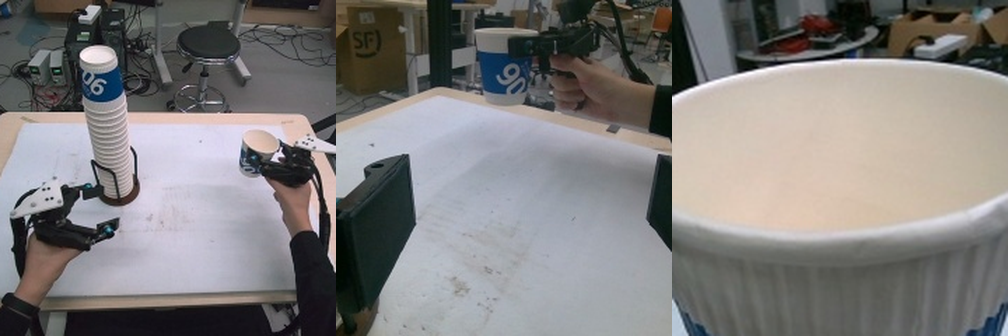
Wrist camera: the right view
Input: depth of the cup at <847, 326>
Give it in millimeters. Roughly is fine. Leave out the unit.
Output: 58
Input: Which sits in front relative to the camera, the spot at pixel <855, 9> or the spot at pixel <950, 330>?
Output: spot at pixel <950, 330>
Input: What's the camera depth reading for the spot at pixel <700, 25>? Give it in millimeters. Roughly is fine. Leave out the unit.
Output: 2198
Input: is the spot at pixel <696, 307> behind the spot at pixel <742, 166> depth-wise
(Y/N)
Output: N
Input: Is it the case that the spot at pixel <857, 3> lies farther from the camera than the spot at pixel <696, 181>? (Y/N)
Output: Y
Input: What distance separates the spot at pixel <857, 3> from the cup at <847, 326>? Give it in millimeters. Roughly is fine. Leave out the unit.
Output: 3360
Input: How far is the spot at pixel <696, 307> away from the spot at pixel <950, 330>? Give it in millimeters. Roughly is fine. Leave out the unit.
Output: 37
